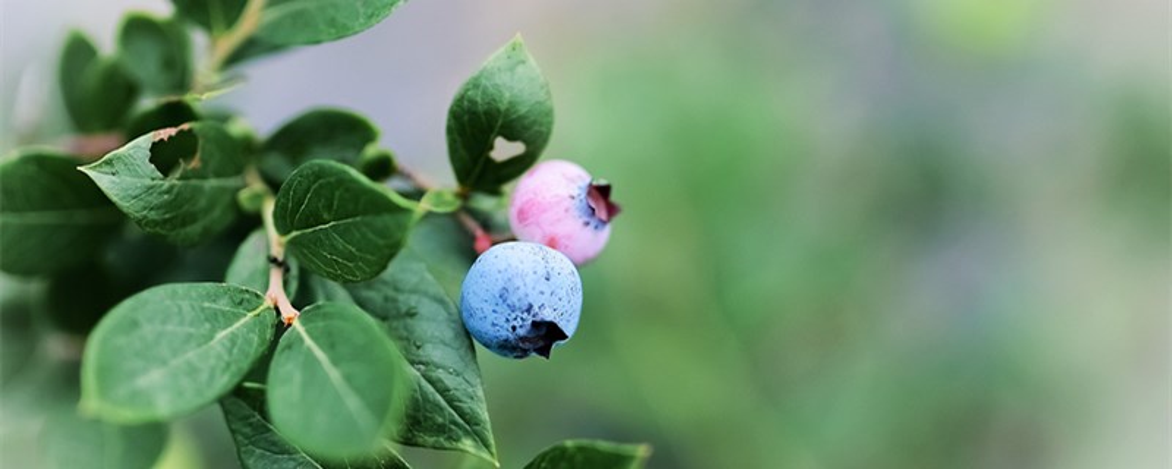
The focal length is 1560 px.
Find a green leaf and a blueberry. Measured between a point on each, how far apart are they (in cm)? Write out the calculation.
Green leaf: at (173, 351), depth ≈ 15.5 cm
Blueberry: at (522, 299), depth ≈ 16.6 cm
Difference across the image ≈ 3.4 cm
Depth difference = 16.6 - 15.5 = 1.1 cm
Distance = √(difference across the image² + depth difference²) = √(3.4² + 1.1²) = 3.6 cm
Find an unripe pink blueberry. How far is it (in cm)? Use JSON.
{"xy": [563, 210], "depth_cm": 18.3}
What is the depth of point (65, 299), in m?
0.230
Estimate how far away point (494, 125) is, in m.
0.187
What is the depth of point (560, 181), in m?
0.185
